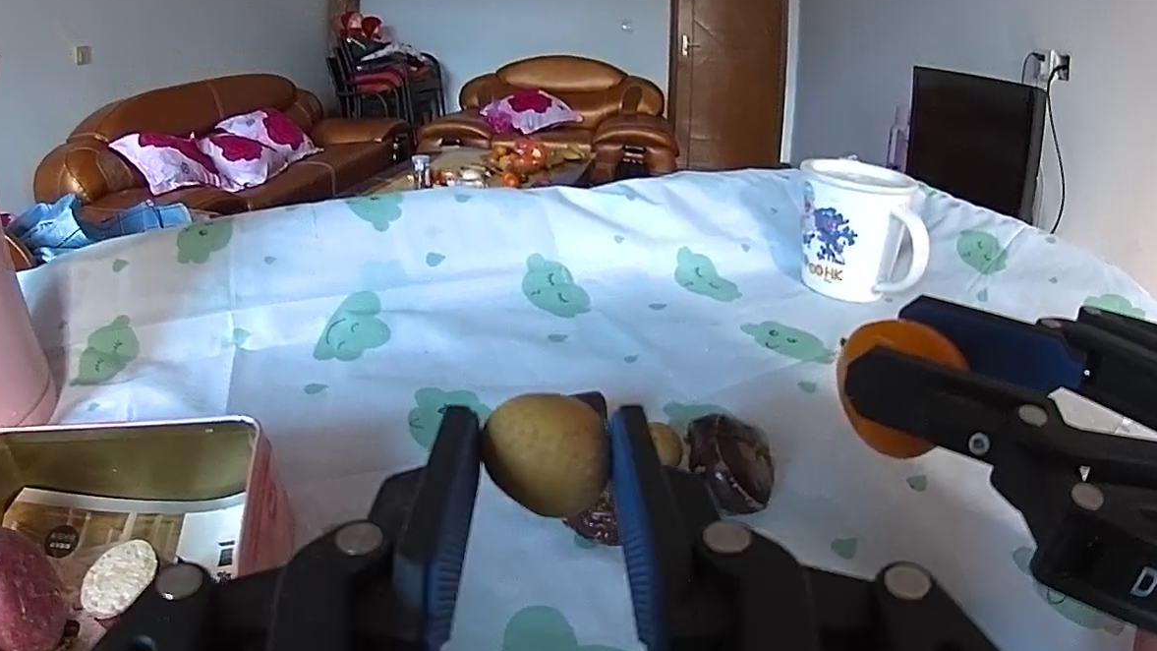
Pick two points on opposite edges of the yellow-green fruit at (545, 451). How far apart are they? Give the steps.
Physical size: about 2.4 cm
Edge pixels: (545, 394), (545, 515)
Apparent size = 515 - 394 = 121 px
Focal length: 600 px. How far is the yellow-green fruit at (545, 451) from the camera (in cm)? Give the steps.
Distance = focal length * physical size / apparent size = 600 * 2.4 / 121 = 11.9 cm
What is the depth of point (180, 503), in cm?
21.5
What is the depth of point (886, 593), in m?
0.062
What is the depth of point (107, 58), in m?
2.207
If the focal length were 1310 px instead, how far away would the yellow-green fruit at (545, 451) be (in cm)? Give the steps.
Distance = focal length * physical size / apparent size = 1310 * 2.4 / 121 = 26.0 cm
